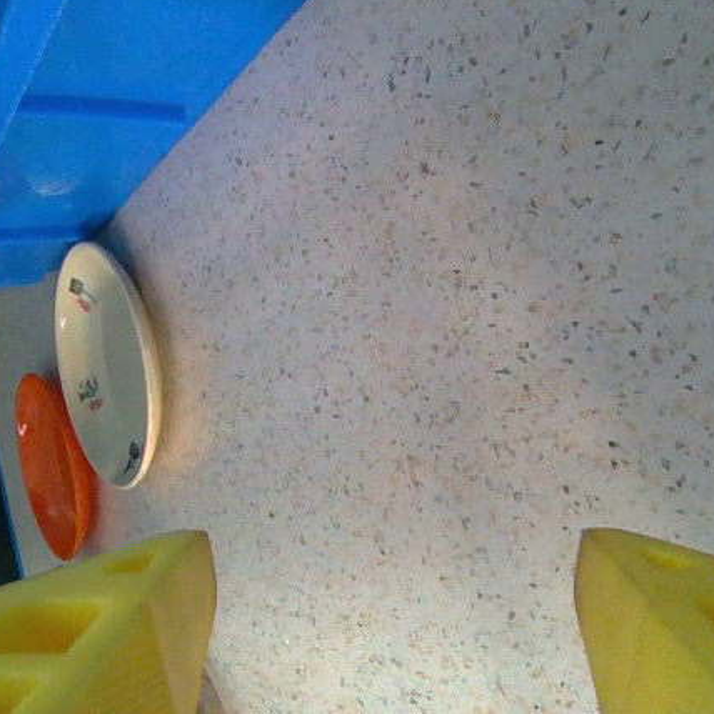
Tell me: right or left, which way does the plastic bin near (124, 20) have to move to be centred across the width of the photo?
right
To get to the cream plate near (105, 347), does the plastic bin near (124, 20) need to travel up or down in the frame?
down
Looking at this image, is the gripper to the left of the cream plate near (105, 347)?
No
Moving forward 33 centimetres, would the gripper's fingertips go farther than the plastic bin near (124, 20)?
Yes
